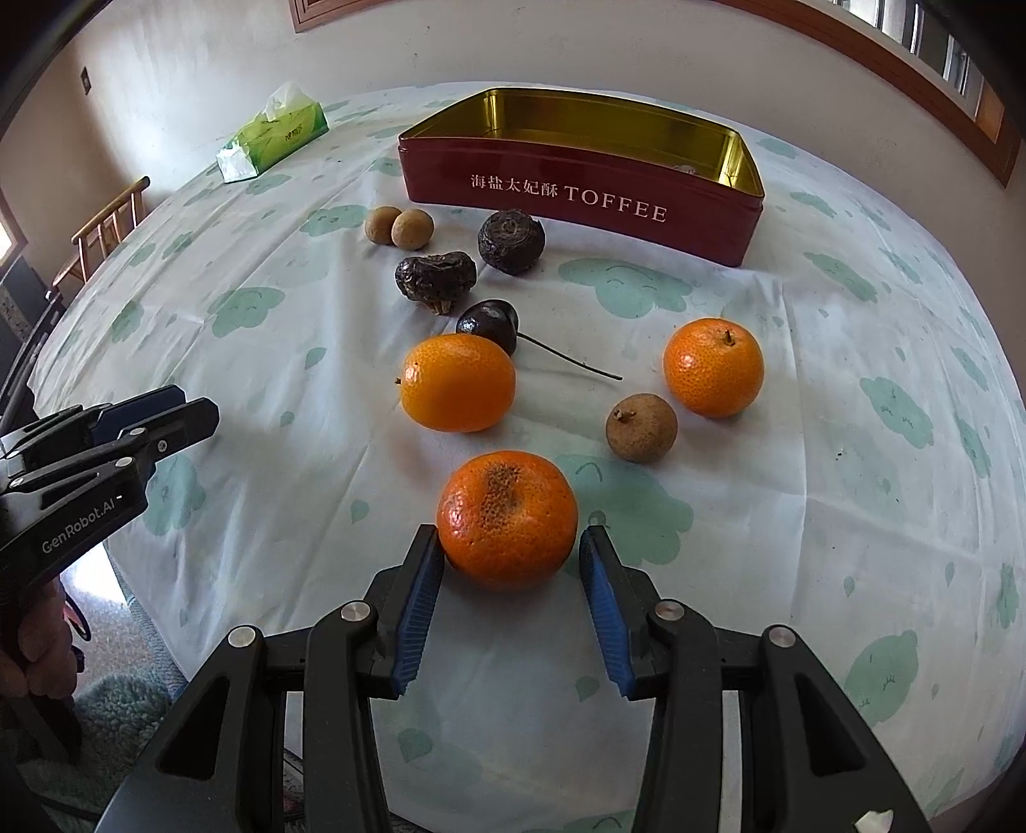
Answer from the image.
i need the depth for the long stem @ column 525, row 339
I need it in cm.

I'd say 17.1cm.

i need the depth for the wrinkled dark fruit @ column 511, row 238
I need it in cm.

I'd say 18.1cm.

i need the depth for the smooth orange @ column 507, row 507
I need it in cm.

I'd say 10.2cm.

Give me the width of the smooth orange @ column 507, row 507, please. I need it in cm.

Probably around 3.9cm.

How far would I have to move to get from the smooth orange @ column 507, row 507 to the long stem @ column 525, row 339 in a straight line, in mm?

Estimated: 92mm.

